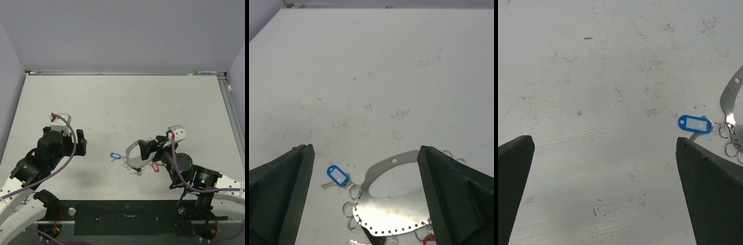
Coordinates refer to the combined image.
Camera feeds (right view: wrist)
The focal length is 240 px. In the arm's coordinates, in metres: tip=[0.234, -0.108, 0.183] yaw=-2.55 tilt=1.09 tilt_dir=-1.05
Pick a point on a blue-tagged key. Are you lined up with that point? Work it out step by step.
Blue-tagged key: pixel (696, 124)
Going straight down, the gripper lands at: (590, 152)
Gap right in the image ≈ 0.148 m
Gap up in the image ≈ 0.043 m
Image right, in the arm's axes = (cos(yaw), sin(yaw)) = (cos(-2.55), sin(-2.55)) = (-0.830, -0.558)
Image up, in the arm's axes = (-sin(yaw), cos(yaw)) = (0.558, -0.830)
Move = gap right · image right + gap up · image up = 0.148 · (-0.830, -0.558) + 0.043 · (0.558, -0.830) = (-0.099, -0.118) m
New position = tip + move = (0.234, -0.108) + (-0.099, -0.118) = (0.135, -0.226) m
Distance to move = √((-0.099)² + (-0.118)²) = 0.154 m
Lined up (within 0.02 m)? 0.154 ≥ 0.02, so no
